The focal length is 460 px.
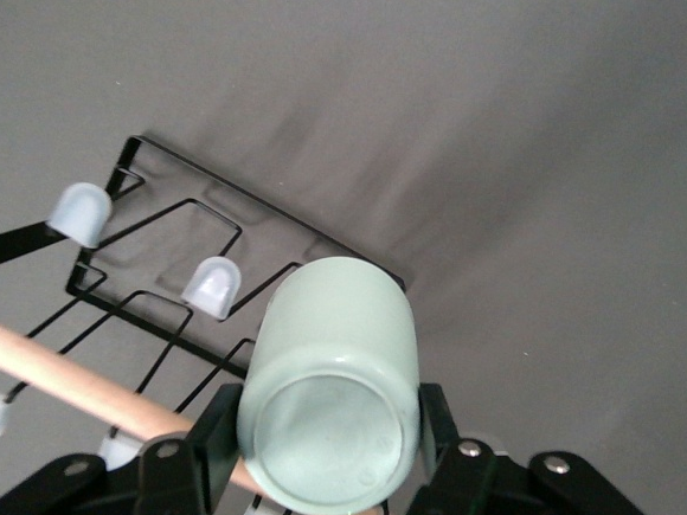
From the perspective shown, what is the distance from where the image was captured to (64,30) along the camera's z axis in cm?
31.0

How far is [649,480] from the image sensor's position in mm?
406

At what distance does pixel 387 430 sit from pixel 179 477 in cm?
5.7

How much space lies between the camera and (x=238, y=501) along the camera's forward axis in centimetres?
40.2

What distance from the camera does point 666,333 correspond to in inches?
14.68

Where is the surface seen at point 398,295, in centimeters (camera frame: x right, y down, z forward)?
(2.3, 1.5, 18.8)

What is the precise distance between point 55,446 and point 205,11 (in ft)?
1.198

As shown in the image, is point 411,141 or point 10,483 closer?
point 411,141

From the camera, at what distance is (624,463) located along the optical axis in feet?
1.317

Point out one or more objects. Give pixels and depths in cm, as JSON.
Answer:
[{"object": "pale peg", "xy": [213, 285], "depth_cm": 20.0}, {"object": "cup", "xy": [336, 378], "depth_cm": 12.9}]

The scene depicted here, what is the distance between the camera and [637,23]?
1.035 feet

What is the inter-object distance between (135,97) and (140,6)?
6.0 centimetres

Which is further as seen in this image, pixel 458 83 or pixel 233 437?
pixel 458 83

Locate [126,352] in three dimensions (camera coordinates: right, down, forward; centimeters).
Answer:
(-17.2, 7.5, 36.5)

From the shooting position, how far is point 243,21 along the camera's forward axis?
0.311m

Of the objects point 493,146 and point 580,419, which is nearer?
point 493,146

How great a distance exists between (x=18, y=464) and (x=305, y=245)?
30.7cm

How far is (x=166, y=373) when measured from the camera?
1.212 ft
